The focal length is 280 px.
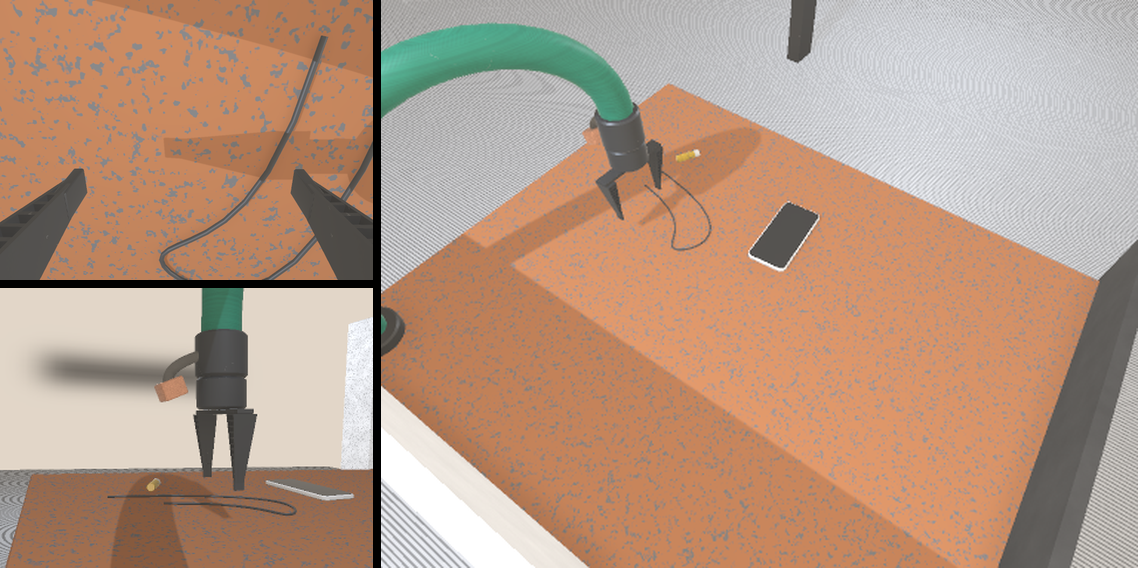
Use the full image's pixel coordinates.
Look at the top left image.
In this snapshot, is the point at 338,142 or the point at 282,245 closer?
the point at 338,142

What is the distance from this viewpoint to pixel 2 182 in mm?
180

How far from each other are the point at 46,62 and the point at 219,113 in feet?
0.319

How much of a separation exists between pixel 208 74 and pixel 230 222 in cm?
10.3

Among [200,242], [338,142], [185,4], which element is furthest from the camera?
[200,242]

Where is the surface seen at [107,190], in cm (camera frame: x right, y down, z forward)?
(-5.2, 3.3, 18.1)

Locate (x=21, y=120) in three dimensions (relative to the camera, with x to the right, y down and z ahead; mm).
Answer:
(-96, -11, 162)

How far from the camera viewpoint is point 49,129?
163mm

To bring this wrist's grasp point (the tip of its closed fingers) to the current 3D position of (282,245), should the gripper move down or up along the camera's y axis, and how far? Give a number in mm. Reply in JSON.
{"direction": "down", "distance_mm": 57}

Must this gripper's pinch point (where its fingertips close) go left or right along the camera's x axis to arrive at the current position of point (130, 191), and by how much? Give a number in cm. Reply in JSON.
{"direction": "left", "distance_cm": 3.7}

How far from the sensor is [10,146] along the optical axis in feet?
0.553

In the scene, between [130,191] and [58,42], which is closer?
[58,42]

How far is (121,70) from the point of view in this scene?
0.149 meters

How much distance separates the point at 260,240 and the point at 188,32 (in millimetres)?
148

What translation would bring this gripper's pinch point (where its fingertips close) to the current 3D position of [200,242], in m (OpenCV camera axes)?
(0.009, 0.055, 0.073)

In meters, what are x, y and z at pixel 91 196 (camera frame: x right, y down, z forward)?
(-0.063, 0.038, 0.183)

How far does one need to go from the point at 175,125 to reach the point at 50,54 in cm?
7.6

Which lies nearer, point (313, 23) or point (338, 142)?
point (313, 23)

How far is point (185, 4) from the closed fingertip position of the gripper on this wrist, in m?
0.085

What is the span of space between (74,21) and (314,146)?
150 millimetres

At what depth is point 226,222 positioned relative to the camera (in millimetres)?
191

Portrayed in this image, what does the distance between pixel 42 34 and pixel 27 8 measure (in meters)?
0.013

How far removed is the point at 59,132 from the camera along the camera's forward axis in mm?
164

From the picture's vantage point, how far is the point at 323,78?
149mm

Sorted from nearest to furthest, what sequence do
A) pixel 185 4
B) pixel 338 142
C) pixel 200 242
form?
pixel 185 4
pixel 338 142
pixel 200 242

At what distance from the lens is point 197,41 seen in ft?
0.466

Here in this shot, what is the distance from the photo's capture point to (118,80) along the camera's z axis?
0.151 meters
